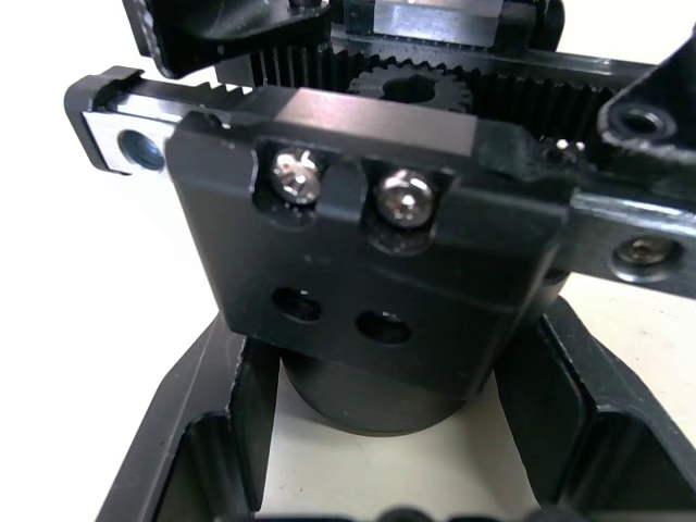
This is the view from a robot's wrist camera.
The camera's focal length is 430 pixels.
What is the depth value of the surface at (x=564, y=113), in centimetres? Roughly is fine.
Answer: 6
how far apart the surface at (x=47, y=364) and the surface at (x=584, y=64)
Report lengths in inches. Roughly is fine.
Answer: 5
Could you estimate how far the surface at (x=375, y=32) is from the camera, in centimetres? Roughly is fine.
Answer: 7
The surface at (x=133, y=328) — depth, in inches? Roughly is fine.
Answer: 4
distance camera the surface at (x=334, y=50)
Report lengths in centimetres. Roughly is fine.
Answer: 6
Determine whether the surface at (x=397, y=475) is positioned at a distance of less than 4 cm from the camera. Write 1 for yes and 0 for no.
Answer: 0
